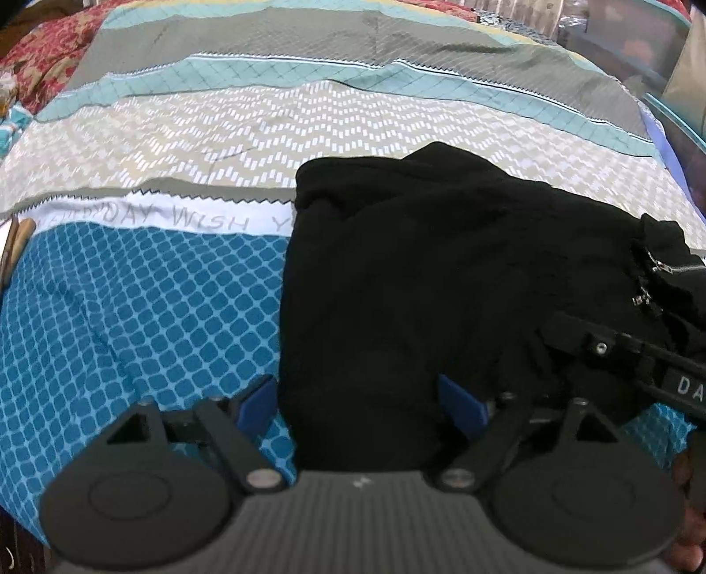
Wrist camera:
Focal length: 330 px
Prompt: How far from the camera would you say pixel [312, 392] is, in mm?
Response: 131 mm

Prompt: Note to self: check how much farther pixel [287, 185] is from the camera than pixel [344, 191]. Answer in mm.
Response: 59 mm

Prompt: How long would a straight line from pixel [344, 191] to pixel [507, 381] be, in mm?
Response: 140 mm

